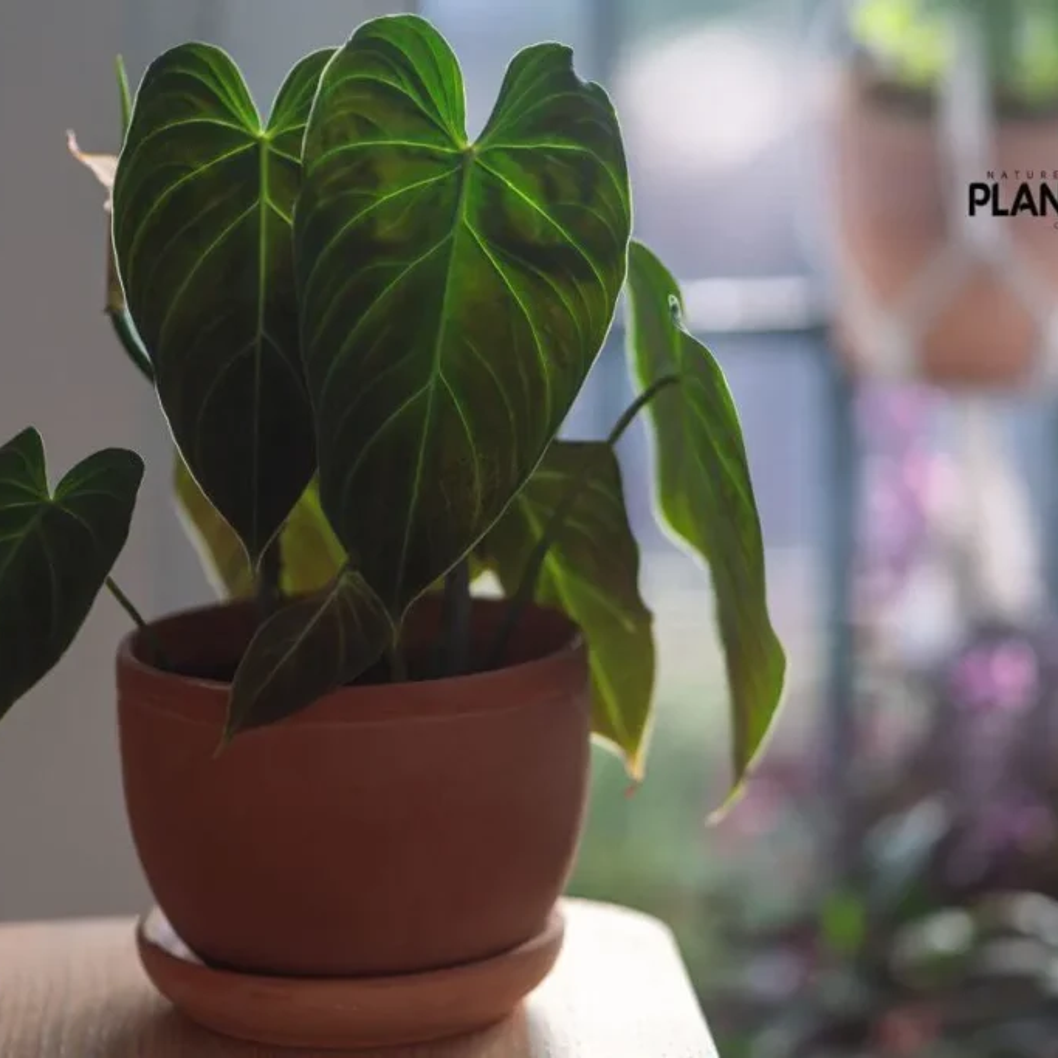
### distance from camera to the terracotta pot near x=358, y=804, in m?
0.872m

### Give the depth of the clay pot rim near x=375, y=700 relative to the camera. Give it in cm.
87.1cm

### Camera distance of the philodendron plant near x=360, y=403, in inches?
31.0in

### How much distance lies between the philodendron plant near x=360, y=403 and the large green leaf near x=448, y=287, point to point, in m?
0.046m

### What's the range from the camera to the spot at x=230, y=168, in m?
0.862m

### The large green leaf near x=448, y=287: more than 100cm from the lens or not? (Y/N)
N

